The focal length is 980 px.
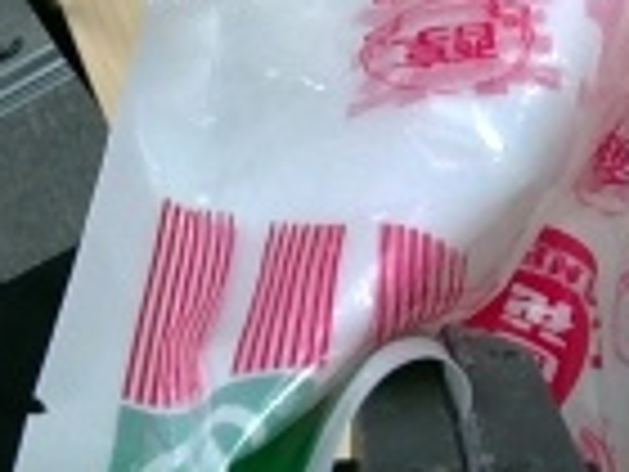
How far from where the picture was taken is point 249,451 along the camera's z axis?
11.1cm

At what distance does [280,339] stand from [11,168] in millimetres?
1282

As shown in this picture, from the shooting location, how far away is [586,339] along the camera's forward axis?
133 millimetres

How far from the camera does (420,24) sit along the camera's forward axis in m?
0.127

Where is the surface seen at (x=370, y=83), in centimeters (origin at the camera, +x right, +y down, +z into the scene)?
(0.7, -1.9, 12.5)

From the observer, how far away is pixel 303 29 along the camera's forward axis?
0.458ft

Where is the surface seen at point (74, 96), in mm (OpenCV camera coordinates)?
(-323, -184, 1360)

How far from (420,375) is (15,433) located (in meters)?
0.322

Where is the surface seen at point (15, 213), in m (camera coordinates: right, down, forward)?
(-0.383, -0.026, 1.280)

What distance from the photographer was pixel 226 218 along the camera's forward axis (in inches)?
4.99

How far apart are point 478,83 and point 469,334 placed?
3.0 centimetres

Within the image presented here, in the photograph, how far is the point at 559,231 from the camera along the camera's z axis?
13.3 cm

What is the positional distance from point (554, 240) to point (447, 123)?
2.7 centimetres

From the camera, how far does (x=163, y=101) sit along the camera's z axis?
139 mm

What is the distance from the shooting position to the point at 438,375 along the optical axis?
112 mm

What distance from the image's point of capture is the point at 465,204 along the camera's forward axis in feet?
0.366

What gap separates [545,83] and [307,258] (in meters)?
0.034
